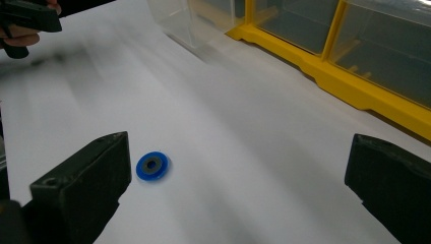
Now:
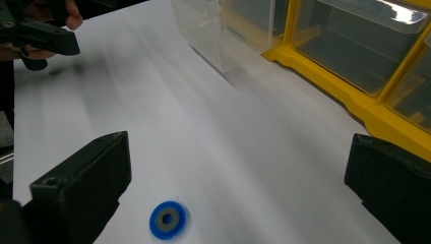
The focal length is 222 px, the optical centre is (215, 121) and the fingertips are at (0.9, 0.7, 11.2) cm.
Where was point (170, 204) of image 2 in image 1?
[154, 154]
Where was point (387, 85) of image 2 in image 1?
[326, 44]
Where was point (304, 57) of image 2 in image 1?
[264, 32]
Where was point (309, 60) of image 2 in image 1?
[268, 34]
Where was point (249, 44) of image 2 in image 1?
[217, 27]
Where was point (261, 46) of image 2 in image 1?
[226, 26]
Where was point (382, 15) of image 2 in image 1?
out of view
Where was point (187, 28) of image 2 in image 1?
[160, 17]
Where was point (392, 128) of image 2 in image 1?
[336, 78]
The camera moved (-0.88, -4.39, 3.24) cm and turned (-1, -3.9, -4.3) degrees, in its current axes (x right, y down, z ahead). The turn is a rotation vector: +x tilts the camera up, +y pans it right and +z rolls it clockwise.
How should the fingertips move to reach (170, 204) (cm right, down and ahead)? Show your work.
Same point in image 1: (154, 154)
Lens distortion: small
Corrected for the turn = (154, 154) rotated by (1, 3.9, 4.3) degrees = (168, 146)
Parallax in y = 146 − 204 = -58 px
Pixels from centre = 146 − 121 = 25 px
Depth = (focal length × move down − pixels from centre × move ahead) ÷ parallax = (222 × (-4.39) − 25 × 3.24) ÷ (-58) = (-974.58 − 81) ÷ (-58) = -1055.58 ÷ (-58) = 18.2 cm
Right of the camera = (x − centre x) × depth ÷ focal length = (170 − 215) × 18.2 ÷ 222 = -3.7 cm
Down from the camera = (y − centre y) × depth ÷ focal length = (204 − 121) × 18.2 ÷ 222 = 6.8 cm
Offset = (right, down, depth) − fingertips = (-3.7, 6.8, 18.2) − (0.9, 0.7, 11.2) = (-4.6, 6.1, 7.0) cm
Would the fingertips close on that exact spot? no
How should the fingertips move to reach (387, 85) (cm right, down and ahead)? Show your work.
Same point in image 1: (326, 44)
Lens distortion: small
Corrected for the turn = (326, 44) rotated by (1, 3.9, 4.3) degrees = (352, 46)
Parallax in y = 46 − 85 = -39 px
Pixels from centre = 46 − 121 = -75 px
Depth = (focal length × move down − pixels from centre × move ahead) ÷ parallax = (222 × (-4.39) − (-75) × 3.24) ÷ (-39) = (-974.58 − (-243)) ÷ (-39) = -731.58 ÷ (-39) = 18.8 cm
Right of the camera ≈ 14.8 cm
Down from the camera ≈ -3.1 cm
Offset = (right, down, depth) − fingertips = (14.8, -3.1, 18.8) − (0.9, 0.7, 11.2) = (13.9, -3.8, 7.6) cm
Would the fingertips close on that exact spot? no
